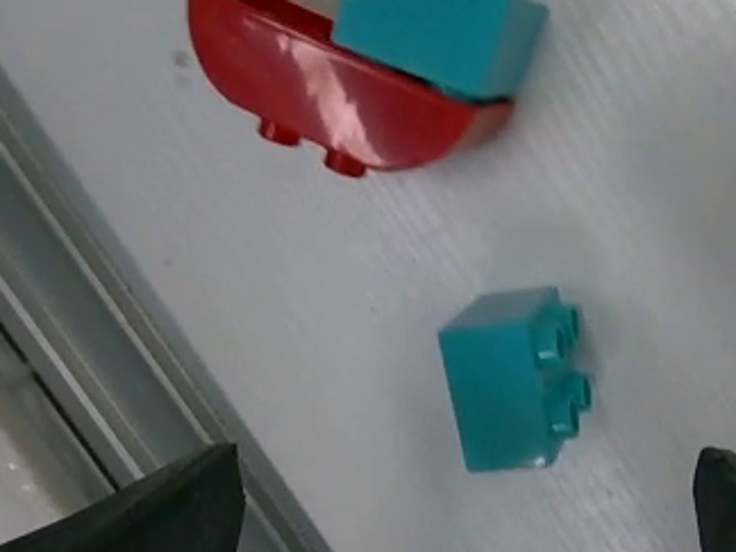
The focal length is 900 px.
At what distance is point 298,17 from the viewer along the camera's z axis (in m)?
0.190

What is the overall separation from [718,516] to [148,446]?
0.182 metres

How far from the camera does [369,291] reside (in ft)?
0.720

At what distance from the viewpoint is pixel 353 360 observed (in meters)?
0.225

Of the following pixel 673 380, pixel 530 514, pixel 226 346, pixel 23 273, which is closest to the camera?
pixel 673 380

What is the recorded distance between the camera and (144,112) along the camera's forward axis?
234mm

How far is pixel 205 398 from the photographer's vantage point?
0.249m

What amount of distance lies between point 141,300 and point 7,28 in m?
0.075

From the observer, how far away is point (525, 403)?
177 mm

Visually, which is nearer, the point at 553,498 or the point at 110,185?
the point at 553,498

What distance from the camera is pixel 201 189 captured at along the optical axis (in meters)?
0.232

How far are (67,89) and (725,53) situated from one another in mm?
161

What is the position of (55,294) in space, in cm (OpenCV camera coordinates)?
(-8.6, 0.6, 26.4)

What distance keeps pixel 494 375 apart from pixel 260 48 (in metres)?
0.078

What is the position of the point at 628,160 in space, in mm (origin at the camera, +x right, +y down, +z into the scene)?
(55, -25, 187)

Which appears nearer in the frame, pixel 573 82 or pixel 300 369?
pixel 573 82

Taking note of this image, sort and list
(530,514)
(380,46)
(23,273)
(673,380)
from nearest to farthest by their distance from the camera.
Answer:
(380,46) < (673,380) < (530,514) < (23,273)

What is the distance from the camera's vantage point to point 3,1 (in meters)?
0.243

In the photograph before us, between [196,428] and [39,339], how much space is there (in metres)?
0.055

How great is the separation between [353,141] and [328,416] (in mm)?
84

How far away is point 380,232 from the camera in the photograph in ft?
0.704

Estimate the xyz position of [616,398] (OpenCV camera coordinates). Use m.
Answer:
(0.057, 0.028, 0.200)

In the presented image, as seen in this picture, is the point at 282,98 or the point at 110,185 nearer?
the point at 282,98
